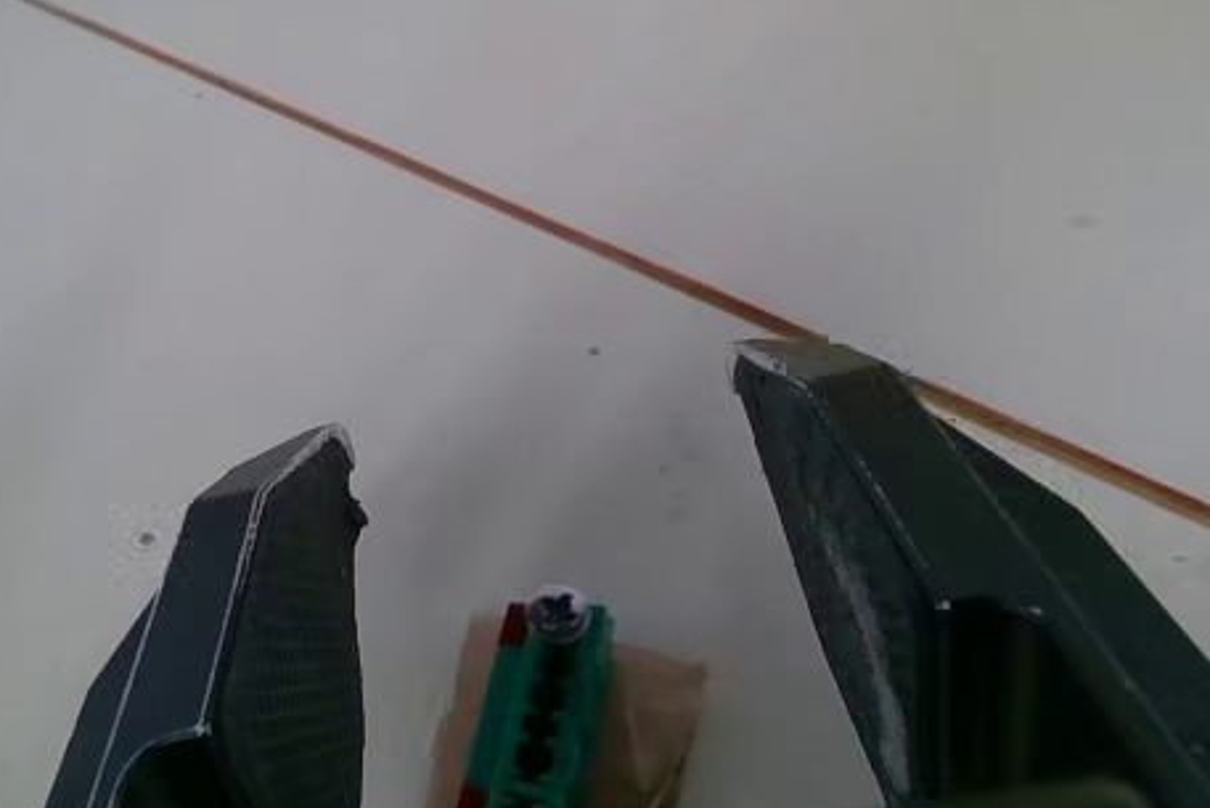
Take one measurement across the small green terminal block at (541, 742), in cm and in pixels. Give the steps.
Actual size ≈ 1.2 cm
Opposite edges: (478, 726), (591, 756)
Size in pixels = sqrt((591 - 478)^2 + (756 - 726)^2) = 117 px
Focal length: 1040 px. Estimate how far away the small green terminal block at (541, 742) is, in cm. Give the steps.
Depth = focal length * actual size / size in pixels = 1040 * 1.2 / 117 = 10.7 cm
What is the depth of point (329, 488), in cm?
10.5
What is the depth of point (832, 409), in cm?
7.8
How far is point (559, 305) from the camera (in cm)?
15.9
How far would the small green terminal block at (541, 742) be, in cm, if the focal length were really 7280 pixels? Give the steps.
Depth = focal length * actual size / size in pixels = 7280 * 1.2 / 117 = 74.7 cm
